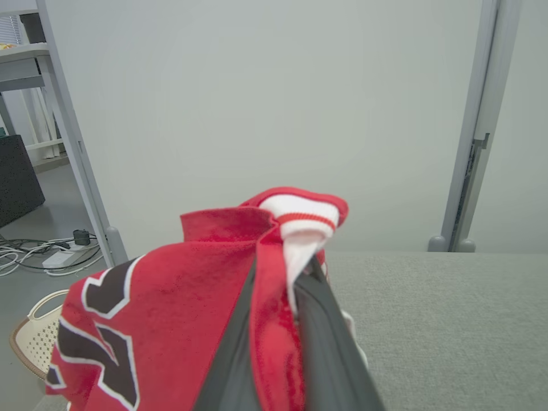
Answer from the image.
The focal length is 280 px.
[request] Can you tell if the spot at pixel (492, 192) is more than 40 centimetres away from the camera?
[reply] Yep.
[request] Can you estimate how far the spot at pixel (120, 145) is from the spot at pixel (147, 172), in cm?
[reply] Roughly 9.9 centimetres.
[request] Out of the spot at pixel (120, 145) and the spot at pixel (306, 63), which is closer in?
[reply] The spot at pixel (306, 63).
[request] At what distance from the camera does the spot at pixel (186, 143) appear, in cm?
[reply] Roughly 75.2 centimetres.
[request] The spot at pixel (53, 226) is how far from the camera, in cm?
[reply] Roughly 159.9 centimetres.
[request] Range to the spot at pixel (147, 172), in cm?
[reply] Roughly 80.9 centimetres.
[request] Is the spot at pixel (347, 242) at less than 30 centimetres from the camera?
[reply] Nope.
